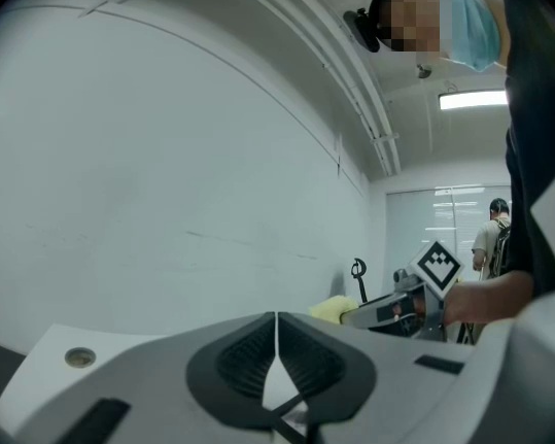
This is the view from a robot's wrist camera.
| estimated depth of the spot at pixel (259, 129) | 93.5 cm. |
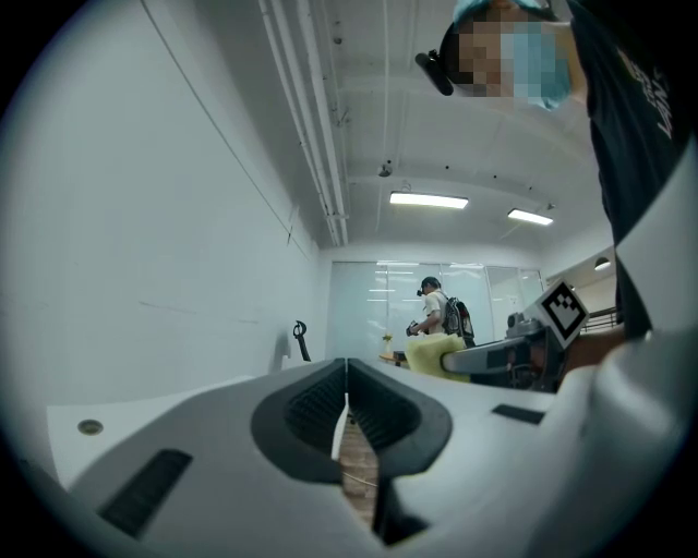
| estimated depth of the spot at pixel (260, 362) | 130.9 cm. |
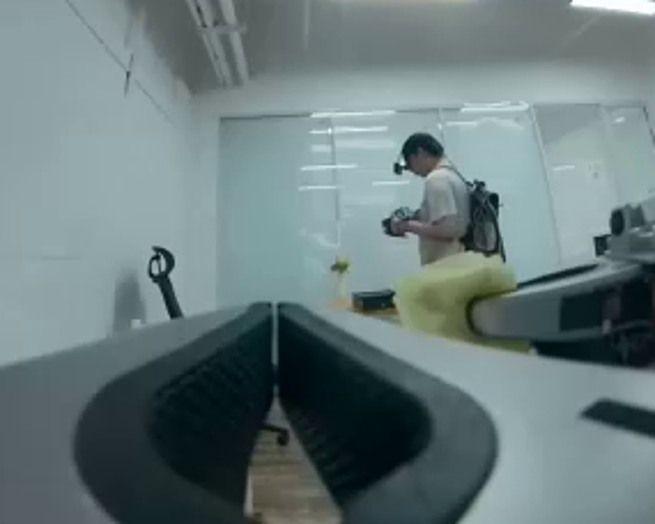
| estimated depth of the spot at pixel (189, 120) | 286.9 cm. |
